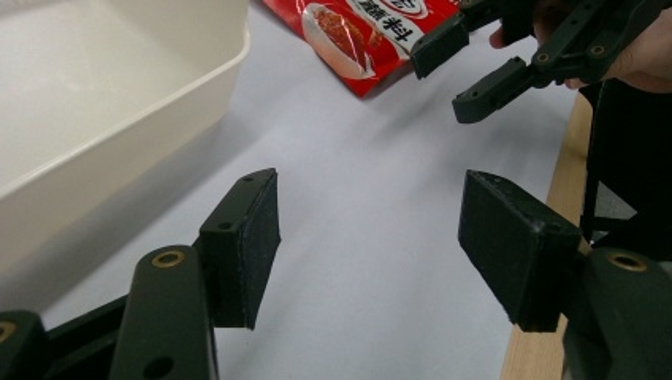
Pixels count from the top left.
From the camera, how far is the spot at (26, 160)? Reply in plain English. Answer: The depth is 15.1 centimetres.
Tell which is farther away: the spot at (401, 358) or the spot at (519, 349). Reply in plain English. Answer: I'd go with the spot at (519, 349).
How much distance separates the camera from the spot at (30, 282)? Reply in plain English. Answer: The depth is 13.1 centimetres.
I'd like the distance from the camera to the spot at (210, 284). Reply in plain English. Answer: Roughly 7.3 centimetres from the viewpoint.
